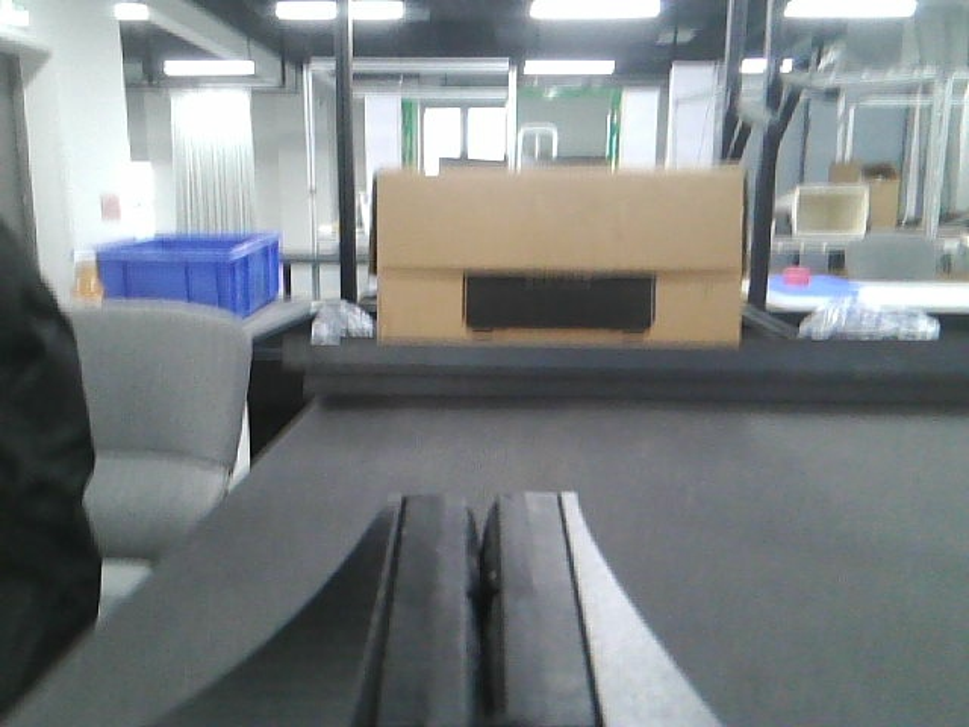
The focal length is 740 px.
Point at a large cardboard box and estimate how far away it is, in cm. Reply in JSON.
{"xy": [550, 256], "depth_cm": 89.4}
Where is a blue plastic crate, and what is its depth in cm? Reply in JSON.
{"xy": [227, 271], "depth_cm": 140.1}
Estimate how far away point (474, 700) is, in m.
0.072
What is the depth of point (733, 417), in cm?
89.4
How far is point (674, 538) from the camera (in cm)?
57.9
